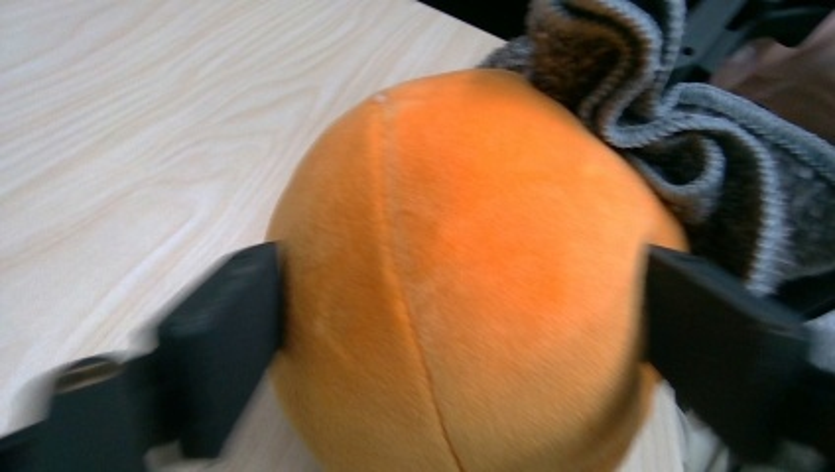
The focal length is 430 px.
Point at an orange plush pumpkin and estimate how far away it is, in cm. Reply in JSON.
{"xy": [467, 221], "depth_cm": 7.6}
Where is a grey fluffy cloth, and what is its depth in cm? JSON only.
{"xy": [680, 146], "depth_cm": 10.9}
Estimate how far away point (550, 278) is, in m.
0.075
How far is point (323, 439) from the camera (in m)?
0.082
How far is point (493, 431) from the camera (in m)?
0.071
